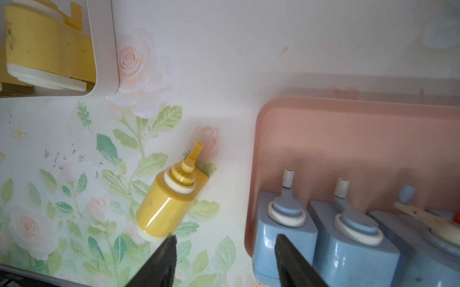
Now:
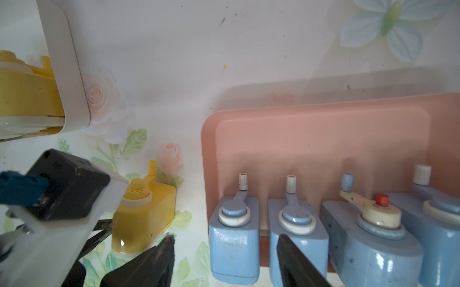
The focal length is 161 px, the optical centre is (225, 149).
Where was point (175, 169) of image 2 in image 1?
[209, 155]
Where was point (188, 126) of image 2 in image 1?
[231, 110]
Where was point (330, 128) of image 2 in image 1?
[392, 134]
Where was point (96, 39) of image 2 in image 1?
out of view
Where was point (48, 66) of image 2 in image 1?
[78, 16]
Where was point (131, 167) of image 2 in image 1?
[159, 146]
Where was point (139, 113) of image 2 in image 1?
[177, 87]
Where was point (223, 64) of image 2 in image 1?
[284, 46]
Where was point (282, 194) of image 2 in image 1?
[327, 197]
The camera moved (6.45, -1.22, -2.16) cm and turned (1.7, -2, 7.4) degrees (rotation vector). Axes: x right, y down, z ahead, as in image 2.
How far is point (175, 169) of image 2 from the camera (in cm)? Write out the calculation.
Match in image 1: (209, 155)
Lens distortion: small
With the camera's turn undone = (209, 155) rotated by (-1.7, 2, -7.4) degrees = (216, 161)
Parallax in x = 216 - 175 = 41 px
Pixels from centre = 216 - 225 = -9 px
Depth = (focal length × move right - pixels from centre × move ahead) / parallax = (161 × 6.45 - (-9) × (-2.16)) / 41 = (1038.45 - 19.44) / 41 = 1019.01 / 41 = 24.9 cm
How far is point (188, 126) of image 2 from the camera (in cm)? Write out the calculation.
Match in image 1: (231, 110)
Lens distortion: small
With the camera's turn undone = (231, 110) rotated by (-1.7, 2, -7.4) degrees = (232, 114)
Parallax in x = 232 - 188 = 44 px
Pixels from centre = 232 - 225 = 7 px
Depth = (focal length × move right - pixels from centre × move ahead) / parallax = (161 × 6.45 - 7 × (-2.16)) / 44 = (1038.45 - (-15.12)) / 44 = 1053.57 / 44 = 23.9 cm
